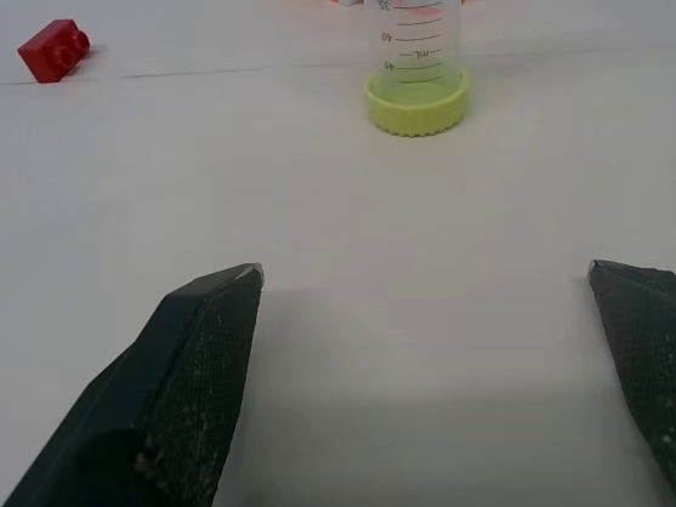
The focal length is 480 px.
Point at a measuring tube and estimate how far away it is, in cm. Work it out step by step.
Position in the image: (415, 27)
Edges: (369, 39), (459, 37)
Size in pixels = √((459 - 369)² + (39 - 37)²) = 90 px
Physical size ≈ 3.0 cm
Depth = focal length · physical size / size in pixels = 480 · 3.0 / 90 = 16.0 cm
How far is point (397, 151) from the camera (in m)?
0.16
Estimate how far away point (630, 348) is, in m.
0.08
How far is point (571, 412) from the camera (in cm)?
8.9
